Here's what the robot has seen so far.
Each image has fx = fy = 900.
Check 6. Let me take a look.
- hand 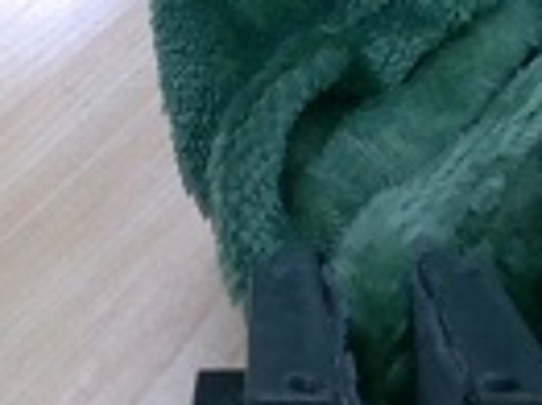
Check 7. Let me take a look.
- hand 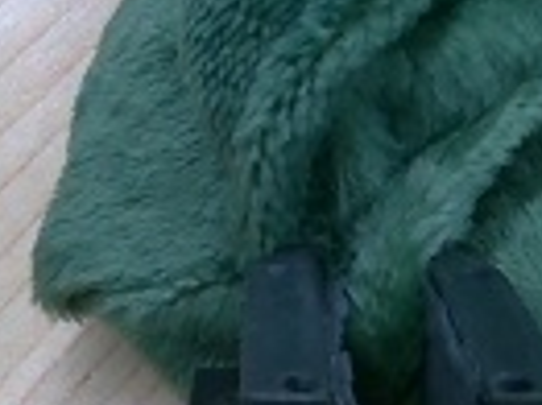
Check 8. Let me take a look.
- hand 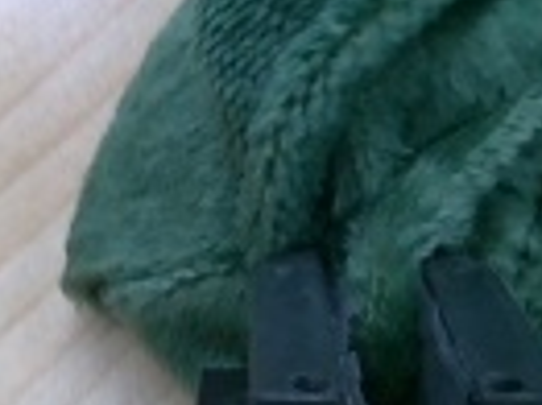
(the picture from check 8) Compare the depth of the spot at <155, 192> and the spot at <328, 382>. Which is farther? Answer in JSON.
{"result": "spot at <155, 192>"}
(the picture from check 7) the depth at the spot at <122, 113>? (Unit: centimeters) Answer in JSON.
{"result_cm": 12.5}
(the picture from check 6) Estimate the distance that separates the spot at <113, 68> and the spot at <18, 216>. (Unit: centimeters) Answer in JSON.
{"result_cm": 5.0}
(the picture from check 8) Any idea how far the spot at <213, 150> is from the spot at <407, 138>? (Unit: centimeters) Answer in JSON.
{"result_cm": 2.4}
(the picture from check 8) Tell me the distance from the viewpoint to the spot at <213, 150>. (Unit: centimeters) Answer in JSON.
{"result_cm": 11.3}
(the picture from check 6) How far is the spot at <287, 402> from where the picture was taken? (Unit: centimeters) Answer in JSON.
{"result_cm": 7.5}
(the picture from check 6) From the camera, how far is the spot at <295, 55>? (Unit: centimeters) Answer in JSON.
{"result_cm": 10.9}
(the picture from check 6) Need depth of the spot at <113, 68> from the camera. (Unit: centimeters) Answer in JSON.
{"result_cm": 24.5}
